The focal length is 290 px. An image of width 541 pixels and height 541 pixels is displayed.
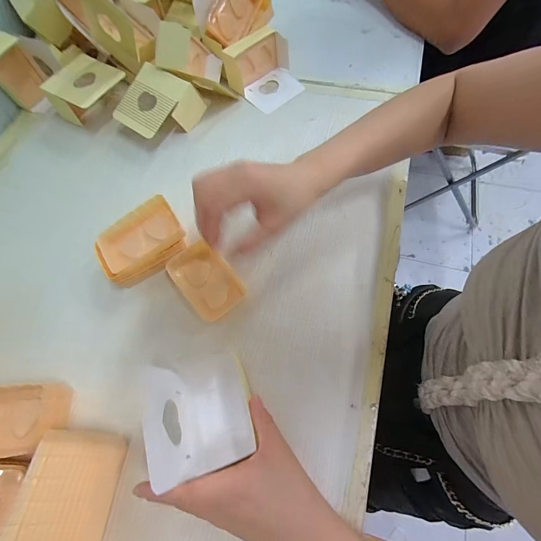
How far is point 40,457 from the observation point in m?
0.24

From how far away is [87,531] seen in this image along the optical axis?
24.1 centimetres

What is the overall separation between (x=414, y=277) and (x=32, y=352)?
46.24 inches

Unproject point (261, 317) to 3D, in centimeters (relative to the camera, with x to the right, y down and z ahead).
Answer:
(-1.2, 5.8, 36.0)

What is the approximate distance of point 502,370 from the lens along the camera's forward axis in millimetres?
206

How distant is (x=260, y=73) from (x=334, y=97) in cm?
14.4

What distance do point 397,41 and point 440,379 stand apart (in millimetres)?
606

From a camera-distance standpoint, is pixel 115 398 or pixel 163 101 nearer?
pixel 115 398

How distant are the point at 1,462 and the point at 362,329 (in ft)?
1.28

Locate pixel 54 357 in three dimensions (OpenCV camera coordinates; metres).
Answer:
(-0.273, 0.110, 0.366)

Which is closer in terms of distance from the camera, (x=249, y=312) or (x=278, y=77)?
(x=249, y=312)

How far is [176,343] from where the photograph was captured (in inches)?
13.94

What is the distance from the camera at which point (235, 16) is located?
508 mm

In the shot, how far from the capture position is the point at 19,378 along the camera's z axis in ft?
1.15

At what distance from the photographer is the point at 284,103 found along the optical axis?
0.51 meters

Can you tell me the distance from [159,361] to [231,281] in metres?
0.13

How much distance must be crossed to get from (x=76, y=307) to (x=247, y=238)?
290 mm

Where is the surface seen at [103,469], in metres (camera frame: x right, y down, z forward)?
(-0.148, 0.176, 0.256)

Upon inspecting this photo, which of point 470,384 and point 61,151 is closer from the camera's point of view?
point 470,384

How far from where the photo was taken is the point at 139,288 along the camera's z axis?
1.302 ft

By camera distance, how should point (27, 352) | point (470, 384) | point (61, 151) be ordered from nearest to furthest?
point (470, 384) < point (27, 352) < point (61, 151)

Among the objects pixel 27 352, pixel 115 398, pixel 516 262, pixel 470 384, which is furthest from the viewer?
pixel 27 352

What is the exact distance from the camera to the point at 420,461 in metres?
0.36
